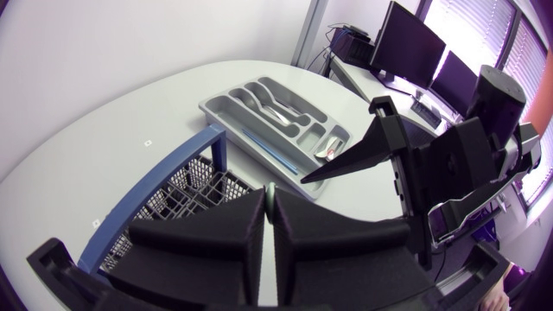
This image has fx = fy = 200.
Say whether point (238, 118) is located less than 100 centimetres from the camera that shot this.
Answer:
yes
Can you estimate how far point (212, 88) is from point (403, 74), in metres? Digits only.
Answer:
1.22
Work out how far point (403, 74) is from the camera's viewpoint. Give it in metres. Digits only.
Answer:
1.05
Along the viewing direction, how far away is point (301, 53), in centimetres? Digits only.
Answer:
87
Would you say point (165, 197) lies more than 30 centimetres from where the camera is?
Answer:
no
